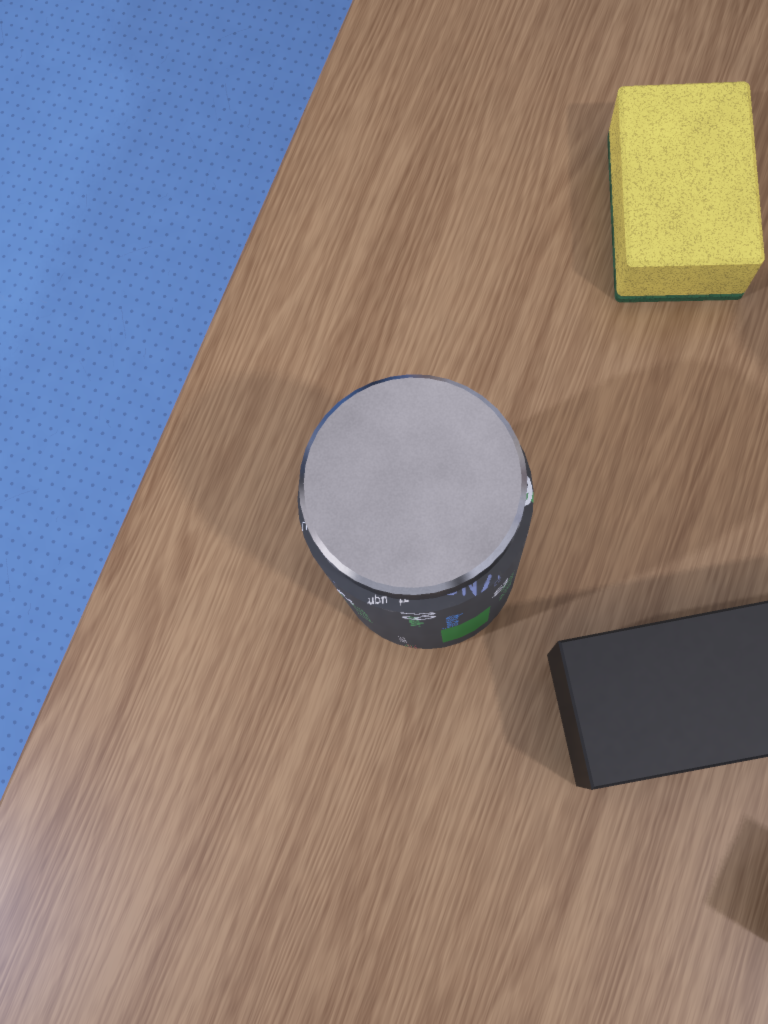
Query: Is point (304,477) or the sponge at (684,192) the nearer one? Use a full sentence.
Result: Comparing point (304,477) with the sponge at (684,192), the nearer to the camera is point (304,477).
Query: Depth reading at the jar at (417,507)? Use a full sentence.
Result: The jar at (417,507) lies at roughly 33.1 cm from the camera.
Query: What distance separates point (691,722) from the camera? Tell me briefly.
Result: The depth at point (691,722) is 39.0 cm.
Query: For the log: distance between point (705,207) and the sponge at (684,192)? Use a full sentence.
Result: The distance separating point (705,207) and the sponge at (684,192) is roughly 1.2 cm.
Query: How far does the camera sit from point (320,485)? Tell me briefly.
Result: The depth of point (320,485) is 33.5 cm.
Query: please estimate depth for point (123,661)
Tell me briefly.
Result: The z-distance from the camera to point (123,661) is 47.0 cm.
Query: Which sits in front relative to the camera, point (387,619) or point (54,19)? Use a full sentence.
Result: Weighing point (387,619) against point (54,19) for camera distance, the nearer is point (387,619).
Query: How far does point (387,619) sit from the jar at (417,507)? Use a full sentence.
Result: The jar at (417,507) and point (387,619) sit about 5.9 cm from each other.
